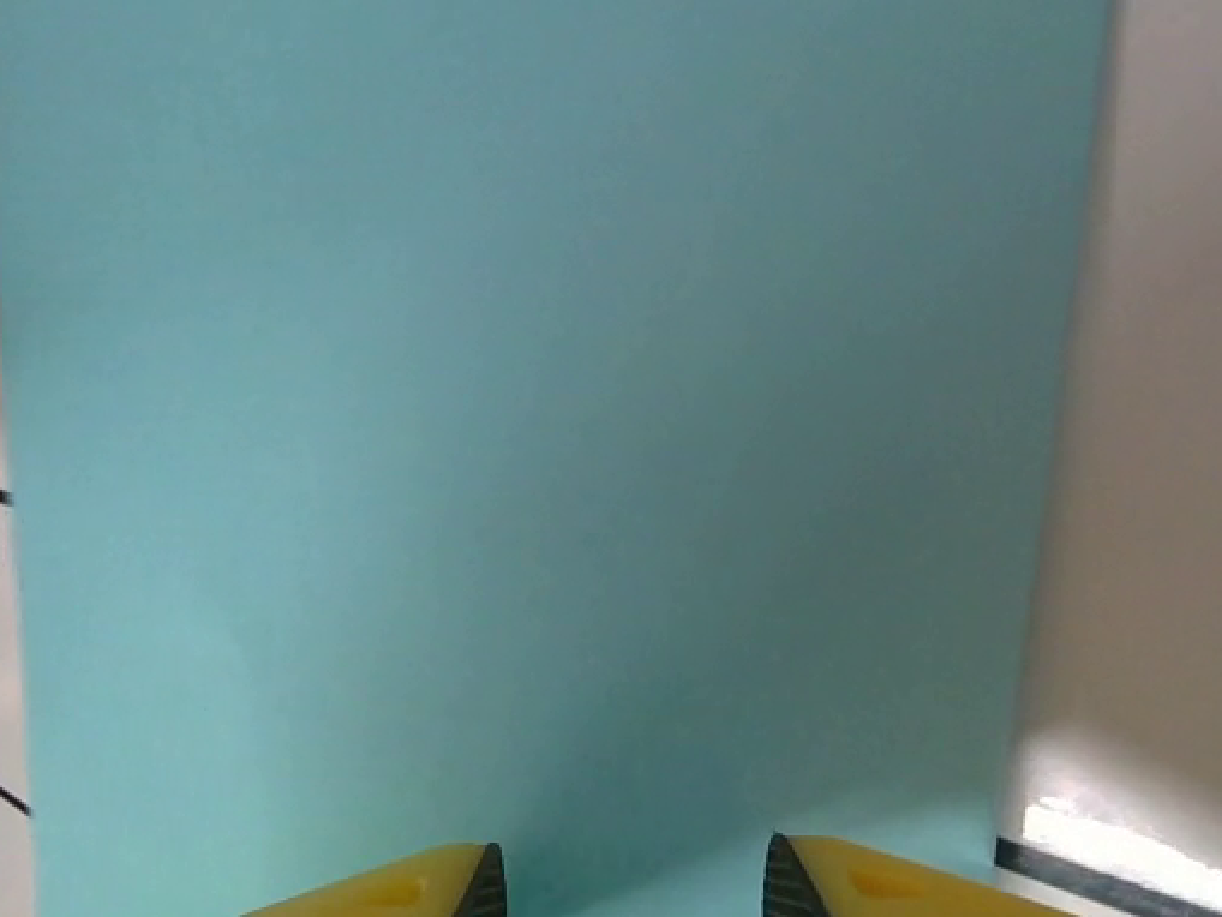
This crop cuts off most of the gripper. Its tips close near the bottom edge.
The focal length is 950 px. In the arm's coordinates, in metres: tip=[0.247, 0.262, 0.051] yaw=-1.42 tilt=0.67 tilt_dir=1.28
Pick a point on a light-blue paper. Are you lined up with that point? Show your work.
Light-blue paper: pixel (534, 346)
Where the gripper would land, going straight down: (812, 747)
Gap right in the image ≈ -0.044 m
Gap up in the image ≈ 0.053 m
Image right, in the arm's axes = (cos(yaw), sin(yaw)) = (cos(-1.42), sin(-1.42)) = (0.150, -0.989)
Image up, in the arm's axes = (-sin(yaw), cos(yaw)) = (0.989, 0.150)
Move = gap right · image right + gap up · image up = -0.044 · (0.150, -0.989) + 0.053 · (0.989, 0.150) = (0.046, 0.051) m
Goal = tip + move = (0.247, 0.262) + (0.046, 0.051) = (0.293, 0.313) m
Length of the move = √(0.046² + 0.051²) = 0.069 m
Lined up (within 0.02 m)? 0.069 ≥ 0.02, so no
